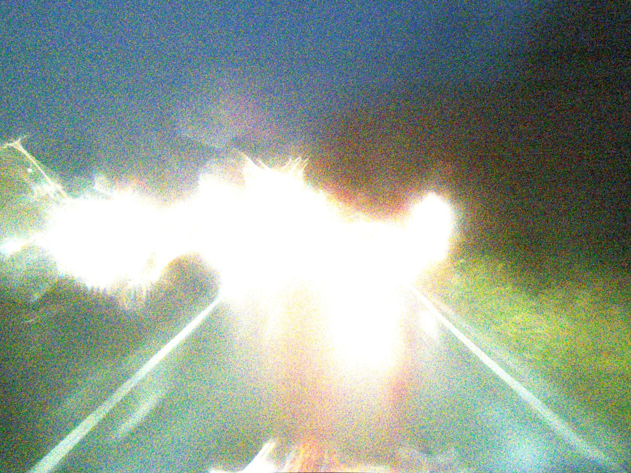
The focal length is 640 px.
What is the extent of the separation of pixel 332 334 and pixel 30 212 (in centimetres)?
2591

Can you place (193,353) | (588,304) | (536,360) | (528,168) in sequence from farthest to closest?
(528,168), (588,304), (193,353), (536,360)

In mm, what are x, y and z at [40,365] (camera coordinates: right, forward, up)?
(-3334, 7761, -1497)

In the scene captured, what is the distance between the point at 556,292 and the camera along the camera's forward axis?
474 inches

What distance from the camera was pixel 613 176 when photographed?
17529 mm

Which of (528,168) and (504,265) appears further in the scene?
(528,168)

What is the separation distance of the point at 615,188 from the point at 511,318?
27.8 feet

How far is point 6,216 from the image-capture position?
35495 millimetres

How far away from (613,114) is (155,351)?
1445 centimetres

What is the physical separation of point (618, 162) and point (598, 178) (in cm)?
204

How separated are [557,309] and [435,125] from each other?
22211mm

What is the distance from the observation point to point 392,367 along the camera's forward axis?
16.0 metres

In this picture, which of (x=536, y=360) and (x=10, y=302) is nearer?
(x=536, y=360)

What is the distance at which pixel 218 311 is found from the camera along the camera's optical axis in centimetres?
1294

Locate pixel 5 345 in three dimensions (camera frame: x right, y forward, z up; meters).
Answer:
(-4.67, 9.63, -1.56)

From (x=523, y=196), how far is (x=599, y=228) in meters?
11.8

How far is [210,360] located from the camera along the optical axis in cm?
778

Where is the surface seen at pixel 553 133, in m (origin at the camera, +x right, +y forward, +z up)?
(9.06, 24.11, 3.75)

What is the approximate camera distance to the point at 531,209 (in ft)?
93.3

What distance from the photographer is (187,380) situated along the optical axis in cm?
696

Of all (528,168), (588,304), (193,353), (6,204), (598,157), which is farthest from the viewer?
(6,204)

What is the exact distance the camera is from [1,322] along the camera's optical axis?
38.0 ft

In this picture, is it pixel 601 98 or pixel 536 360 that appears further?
pixel 601 98
